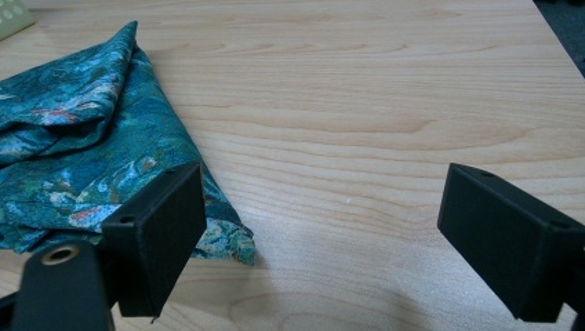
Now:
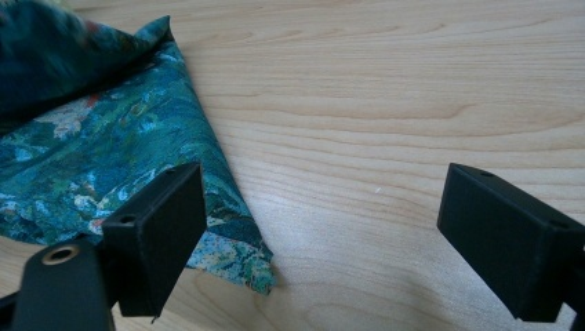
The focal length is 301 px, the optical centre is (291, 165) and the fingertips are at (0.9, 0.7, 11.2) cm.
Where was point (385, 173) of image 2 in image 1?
[355, 184]
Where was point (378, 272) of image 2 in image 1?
[350, 280]
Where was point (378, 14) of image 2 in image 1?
[346, 32]
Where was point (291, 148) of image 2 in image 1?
[264, 159]
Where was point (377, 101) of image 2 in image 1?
[346, 115]
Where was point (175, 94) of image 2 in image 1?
[147, 94]
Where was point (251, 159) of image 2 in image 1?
[224, 170]
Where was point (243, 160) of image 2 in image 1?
[216, 171]
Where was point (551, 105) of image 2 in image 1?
[499, 122]
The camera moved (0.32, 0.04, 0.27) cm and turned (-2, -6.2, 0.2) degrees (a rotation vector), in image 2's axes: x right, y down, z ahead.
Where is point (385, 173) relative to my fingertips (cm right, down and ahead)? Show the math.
Match in image 1: (355, 184)
Lens distortion: small
Without the rotation = (355, 184) rotated by (2, 6.2, -0.2) degrees = (390, 174)
Shift in x = 390 - 385 = 5 px, too small to triangulate
Estimated depth ~ 14.9 cm
Right of the camera = (x - centre x) * depth / focal length = (385 - 291) * 14.9 / 301 = 4.7 cm
Down from the camera = (y - centre y) * depth / focal length = (173 - 165) * 14.9 / 301 = 0.4 cm
Offset = (right, down, depth) - fingertips = (4.7, 0.4, 14.9) - (0.9, 0.7, 11.2) = (3.8, -0.3, 3.7) cm
Between the fingers? no
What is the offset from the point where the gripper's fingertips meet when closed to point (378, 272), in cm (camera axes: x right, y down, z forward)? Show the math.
Match in image 1: (350, 280)
Lens distortion: small
Without the rotation = (350, 280) rotated by (2, 6.2, -0.2) degrees = (384, 271)
Shift in x = 384 - 378 = 6 px, too small to triangulate
Estimated depth ~ 11.8 cm
Right of the camera = (x - centre x) * depth / focal length = (378 - 291) * 11.8 / 301 = 3.4 cm
Down from the camera = (y - centre y) * depth / focal length = (272 - 165) * 11.8 / 301 = 4.2 cm
Offset = (right, down, depth) - fingertips = (3.4, 4.2, 11.8) - (0.9, 0.7, 11.2) = (2.5, 3.5, 0.6) cm
Between the fingers? no
